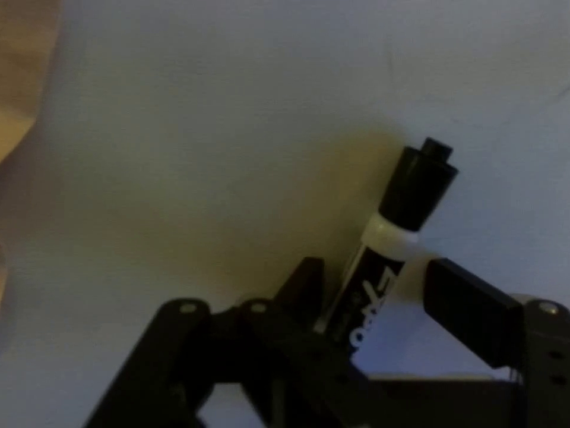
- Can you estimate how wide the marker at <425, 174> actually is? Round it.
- 2 centimeters
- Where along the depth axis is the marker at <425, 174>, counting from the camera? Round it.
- 14 centimeters
